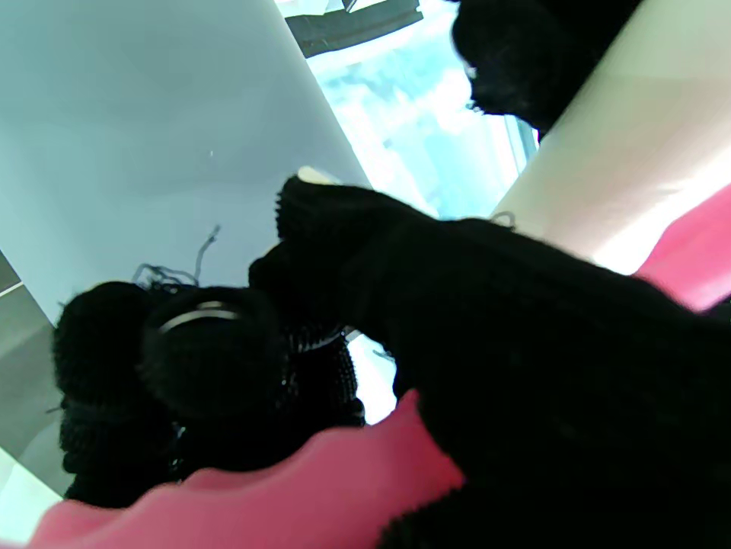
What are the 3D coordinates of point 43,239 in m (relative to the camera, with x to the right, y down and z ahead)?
(-0.128, -0.014, 0.160)

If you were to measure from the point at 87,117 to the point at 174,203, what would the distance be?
44 millimetres

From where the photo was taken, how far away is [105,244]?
163 millimetres

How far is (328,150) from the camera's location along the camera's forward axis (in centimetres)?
21.2

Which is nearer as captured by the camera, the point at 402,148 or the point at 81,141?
the point at 81,141

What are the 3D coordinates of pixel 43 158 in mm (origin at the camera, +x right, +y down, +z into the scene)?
(-120, -43, 150)

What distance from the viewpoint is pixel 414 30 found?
83.9cm

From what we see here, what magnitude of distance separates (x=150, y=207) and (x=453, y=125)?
797 millimetres

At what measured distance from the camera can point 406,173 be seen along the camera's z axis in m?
0.77

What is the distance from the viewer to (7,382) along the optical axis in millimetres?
343

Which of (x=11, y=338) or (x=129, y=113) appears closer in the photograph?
(x=129, y=113)

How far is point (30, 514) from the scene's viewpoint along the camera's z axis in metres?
0.34

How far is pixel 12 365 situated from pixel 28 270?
10.28 inches

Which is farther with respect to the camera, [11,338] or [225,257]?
[11,338]

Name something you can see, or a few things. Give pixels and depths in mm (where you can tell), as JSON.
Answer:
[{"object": "roll", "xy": [637, 161]}, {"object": "bin wall", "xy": [106, 138], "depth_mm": 160}, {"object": "pink handle", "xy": [303, 496]}]

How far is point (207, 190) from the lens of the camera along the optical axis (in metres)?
0.18

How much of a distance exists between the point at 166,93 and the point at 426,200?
0.65m

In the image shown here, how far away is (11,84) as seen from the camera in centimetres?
14.3
